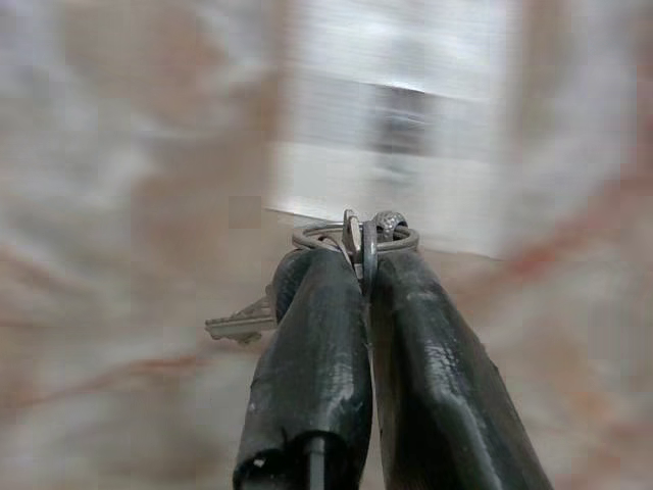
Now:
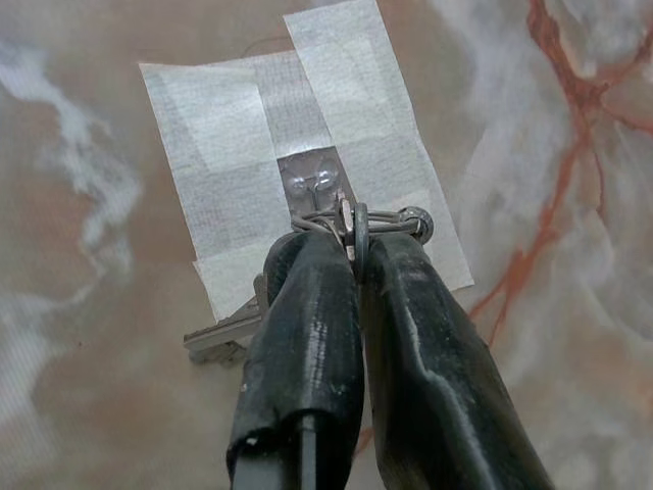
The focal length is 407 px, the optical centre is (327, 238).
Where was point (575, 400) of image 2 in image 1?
[499, 358]
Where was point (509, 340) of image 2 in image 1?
[471, 293]
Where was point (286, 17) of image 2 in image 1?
out of view
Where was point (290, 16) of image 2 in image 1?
out of view
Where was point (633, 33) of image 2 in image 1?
out of view
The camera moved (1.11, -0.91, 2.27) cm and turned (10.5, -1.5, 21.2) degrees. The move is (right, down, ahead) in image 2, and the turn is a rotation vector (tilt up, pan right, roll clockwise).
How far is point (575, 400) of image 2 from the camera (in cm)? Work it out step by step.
Same point in image 1: (499, 358)
Lens distortion: small
Without the rotation = (499, 358) rotated by (-10.5, 1.5, -21.2) degrees = (571, 365)
Disparity in y = 365 - 400 = -35 px
Pixels from centre = 365 - 238 = 127 px
Depth = (focal length × move down - pixels from centre × move ahead) / disparity = (407 × (-0.91) - 127 × 2.27) / (-35) = (-370.37 - 288.29) / (-35) = -658.66 / (-35) = 18.8 cm
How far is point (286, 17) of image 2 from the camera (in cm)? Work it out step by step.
Same point in image 1: out of view, so can't triangulate
Estimated depth ≈ 13.4 cm
